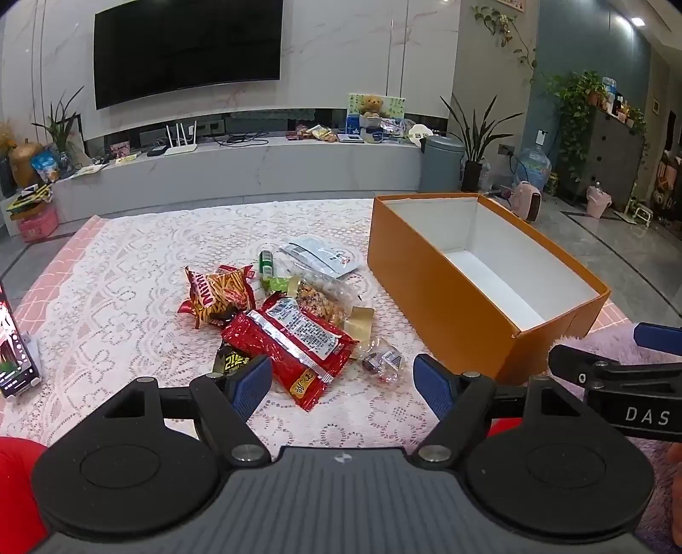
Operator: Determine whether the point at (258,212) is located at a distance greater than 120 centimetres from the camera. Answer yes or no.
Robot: no
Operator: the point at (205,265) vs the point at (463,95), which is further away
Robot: the point at (463,95)
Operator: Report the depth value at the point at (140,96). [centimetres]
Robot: 134.1 centimetres
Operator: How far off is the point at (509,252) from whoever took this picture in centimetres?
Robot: 45.8 centimetres
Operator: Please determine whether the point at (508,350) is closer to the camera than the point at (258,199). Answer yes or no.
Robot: yes
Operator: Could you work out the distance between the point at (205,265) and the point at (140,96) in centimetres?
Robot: 167.3 centimetres
